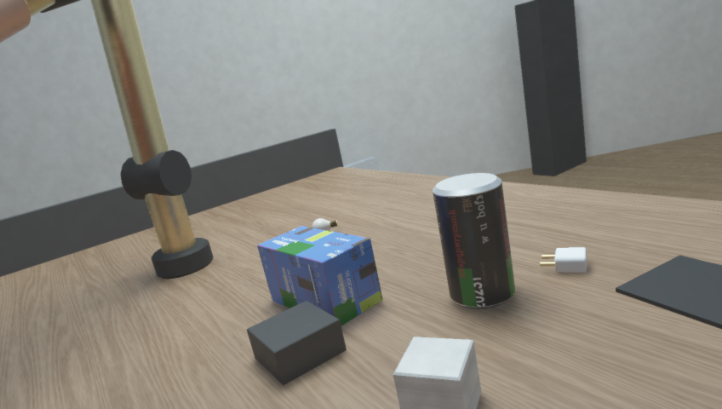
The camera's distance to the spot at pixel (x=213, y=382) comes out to 44.9 cm.
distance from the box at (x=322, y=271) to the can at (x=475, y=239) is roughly 15.1 cm
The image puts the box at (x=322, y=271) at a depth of 48.3 cm.
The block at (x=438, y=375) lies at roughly 32.0 cm from the camera.
